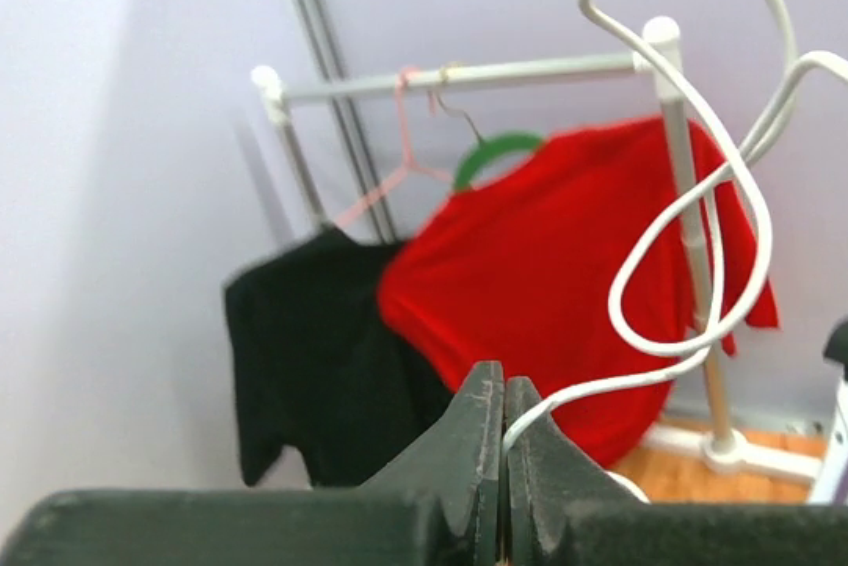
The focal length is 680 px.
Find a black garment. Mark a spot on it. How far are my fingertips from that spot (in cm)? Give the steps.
Where the fingertips would meet: at (503, 384), depth ≈ 14.9 cm
Black garment: at (340, 394), depth ≈ 78.3 cm
Ahead = object depth - fingertip depth = 78.3 - 14.9 = 63.4 cm
Right of the fingertips ≈ -19.2 cm
Down from the fingertips ≈ 9.0 cm
Distance = sqrt(ahead^2 + right^2 + down^2) = sqrt(63.4^2 + (-19.2)^2 + 9.0^2) = 66.9 cm
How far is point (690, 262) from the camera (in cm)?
68.8
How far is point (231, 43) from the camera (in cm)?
82.8
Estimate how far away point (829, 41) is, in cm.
67.2
